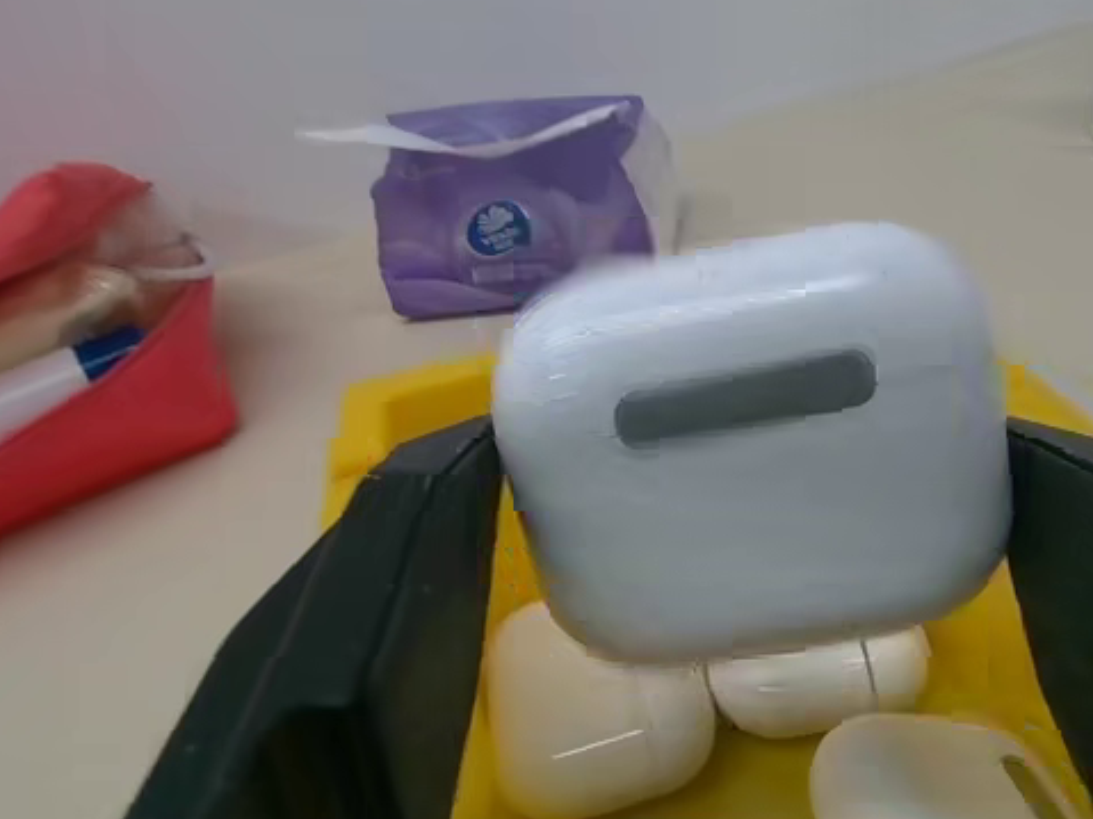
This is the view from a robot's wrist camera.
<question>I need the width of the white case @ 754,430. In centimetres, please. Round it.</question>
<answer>A gripper closing on the white case @ 754,430 needs an opening of about 5 centimeters.</answer>
